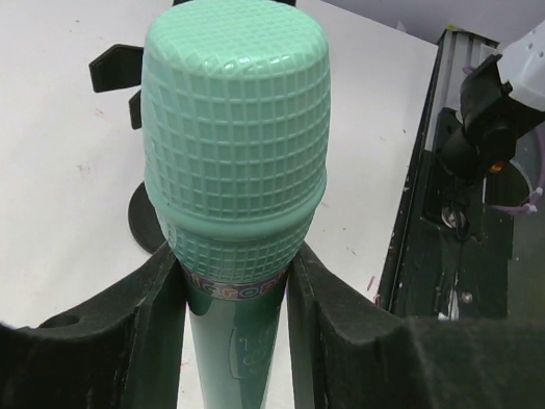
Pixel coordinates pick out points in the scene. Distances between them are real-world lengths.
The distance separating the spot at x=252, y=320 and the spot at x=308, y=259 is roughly 0.027 metres.
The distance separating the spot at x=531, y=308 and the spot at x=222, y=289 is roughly 0.475 metres.
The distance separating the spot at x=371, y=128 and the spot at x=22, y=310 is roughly 0.464 metres.
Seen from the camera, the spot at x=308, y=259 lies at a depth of 0.118 metres.
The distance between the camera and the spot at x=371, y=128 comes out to 0.564 metres.
